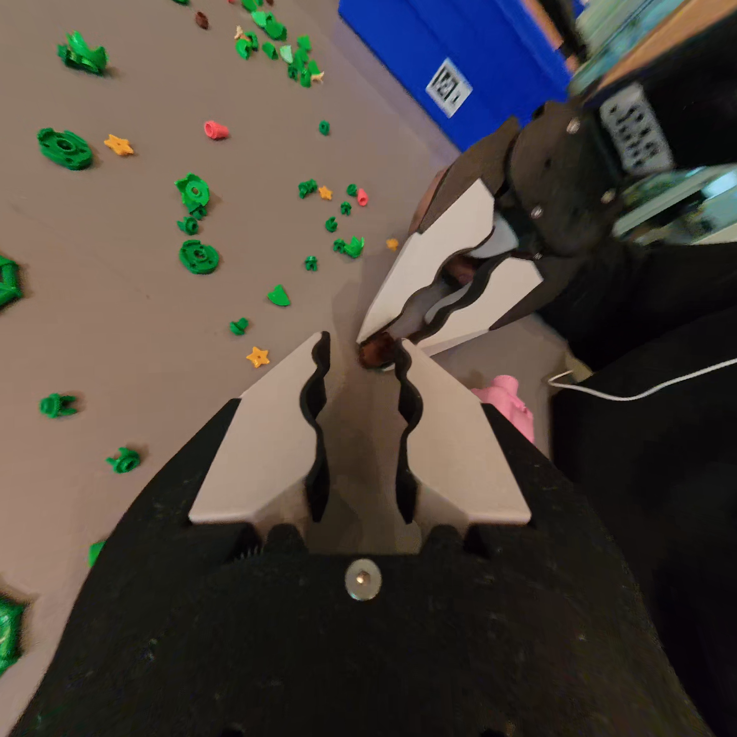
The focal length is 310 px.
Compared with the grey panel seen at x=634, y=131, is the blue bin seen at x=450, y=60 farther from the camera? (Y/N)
Y.
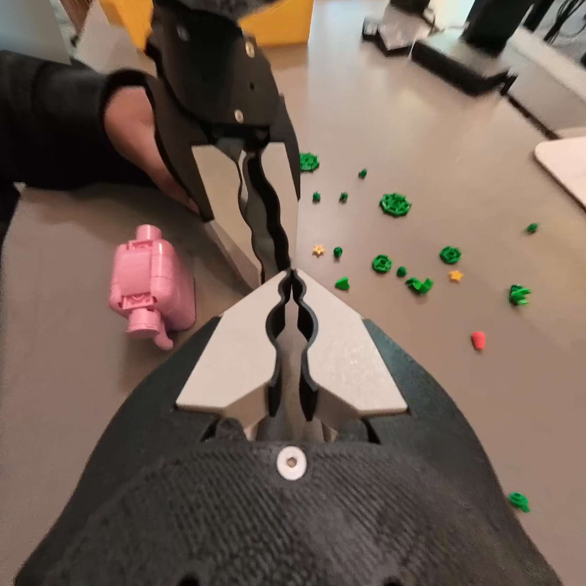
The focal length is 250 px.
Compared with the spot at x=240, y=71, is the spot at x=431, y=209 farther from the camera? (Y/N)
Y.
